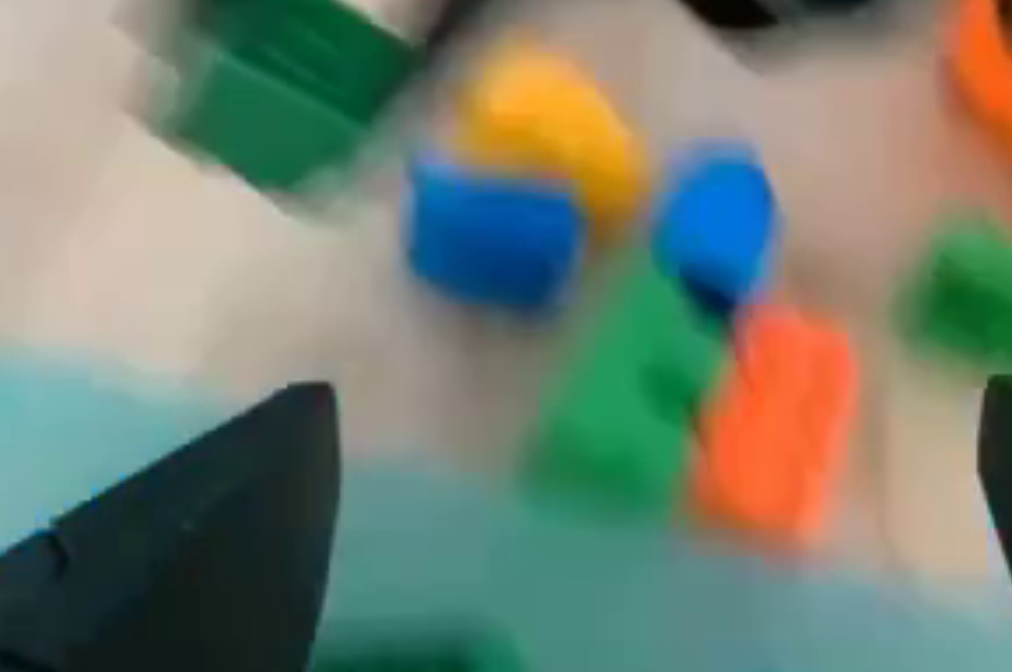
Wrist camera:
The breadth of the blue brick seen at (495, 225) is about 4.7 cm.
